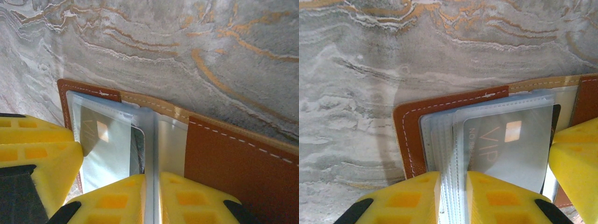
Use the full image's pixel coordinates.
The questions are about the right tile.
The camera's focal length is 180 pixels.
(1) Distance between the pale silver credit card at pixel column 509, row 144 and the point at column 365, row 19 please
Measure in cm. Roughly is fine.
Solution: 8
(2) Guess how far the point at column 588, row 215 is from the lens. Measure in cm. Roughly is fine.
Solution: 8
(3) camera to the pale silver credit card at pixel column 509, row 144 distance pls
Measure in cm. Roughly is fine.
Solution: 9
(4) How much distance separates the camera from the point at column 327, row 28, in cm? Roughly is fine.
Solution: 6
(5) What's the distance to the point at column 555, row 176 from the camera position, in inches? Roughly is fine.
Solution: 4
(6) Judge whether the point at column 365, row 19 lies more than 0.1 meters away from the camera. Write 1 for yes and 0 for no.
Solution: 0
